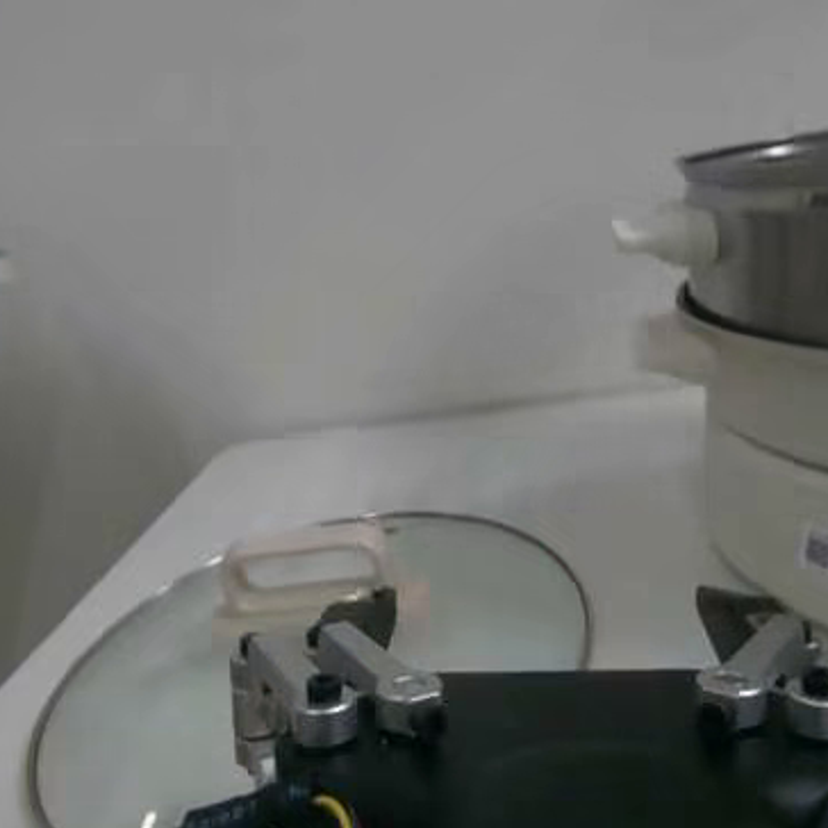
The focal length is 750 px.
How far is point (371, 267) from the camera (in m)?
0.68
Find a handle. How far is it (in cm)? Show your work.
Location: (283, 599)
Opposite edges: (291, 531), (308, 611)
Span in the image = √((308 − 291)² + (611 − 531)²) = 82 px
Real span ≈ 4.4 cm
Depth = focal length × real span ÷ span in the image = 750 × 4.4 ÷ 82 = 40.2 cm
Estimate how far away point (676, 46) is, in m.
0.62
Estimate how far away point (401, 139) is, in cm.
64.5
